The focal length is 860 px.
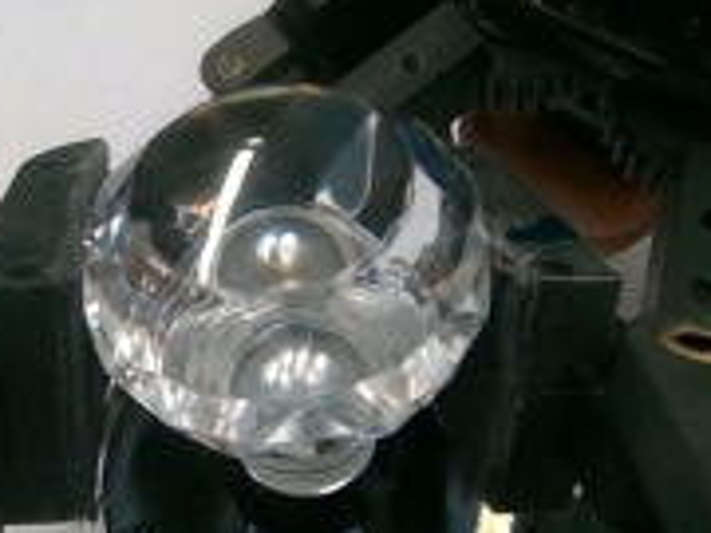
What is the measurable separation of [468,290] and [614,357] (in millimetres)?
15

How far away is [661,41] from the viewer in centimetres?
12.9

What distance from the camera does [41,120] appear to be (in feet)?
1.01

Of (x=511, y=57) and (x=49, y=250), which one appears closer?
(x=49, y=250)

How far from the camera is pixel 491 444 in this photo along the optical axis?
0.310 feet

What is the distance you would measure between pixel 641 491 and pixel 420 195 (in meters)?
0.04

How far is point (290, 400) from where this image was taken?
7.9 centimetres

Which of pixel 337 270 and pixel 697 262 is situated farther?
pixel 697 262

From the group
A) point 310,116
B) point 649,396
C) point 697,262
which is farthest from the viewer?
point 697,262

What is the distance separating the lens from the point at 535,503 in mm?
95

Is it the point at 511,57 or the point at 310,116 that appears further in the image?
the point at 511,57

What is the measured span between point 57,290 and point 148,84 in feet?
0.86

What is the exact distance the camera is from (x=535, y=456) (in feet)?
0.30

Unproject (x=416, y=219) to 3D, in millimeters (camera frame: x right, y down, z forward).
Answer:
(6, -5, 91)

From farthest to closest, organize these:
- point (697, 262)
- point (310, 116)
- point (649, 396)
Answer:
point (697, 262), point (310, 116), point (649, 396)

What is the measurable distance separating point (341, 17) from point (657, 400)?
0.10 meters

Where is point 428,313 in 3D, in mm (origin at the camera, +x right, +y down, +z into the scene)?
(7, 5, 86)

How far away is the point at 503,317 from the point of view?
91 mm

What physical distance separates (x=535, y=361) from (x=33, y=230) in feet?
0.17

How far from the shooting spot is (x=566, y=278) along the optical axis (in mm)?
86

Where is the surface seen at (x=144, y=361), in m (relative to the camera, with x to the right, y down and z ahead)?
(-0.021, 0.009, 0.082)

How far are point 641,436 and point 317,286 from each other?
31 millimetres

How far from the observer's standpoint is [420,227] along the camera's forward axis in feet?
0.30
